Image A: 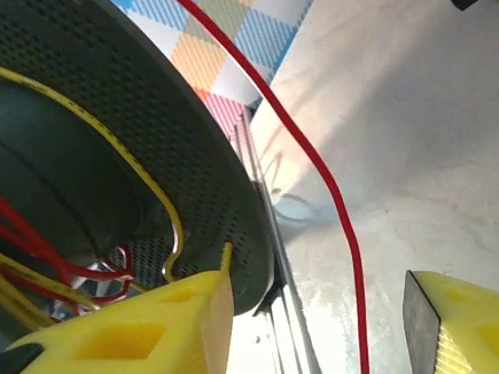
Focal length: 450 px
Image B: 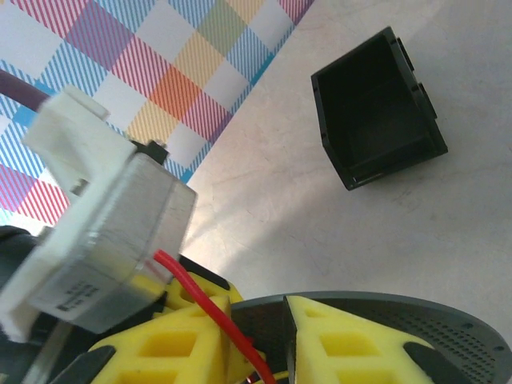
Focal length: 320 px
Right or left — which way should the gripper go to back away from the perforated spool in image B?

left

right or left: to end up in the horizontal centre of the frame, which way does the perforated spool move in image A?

right

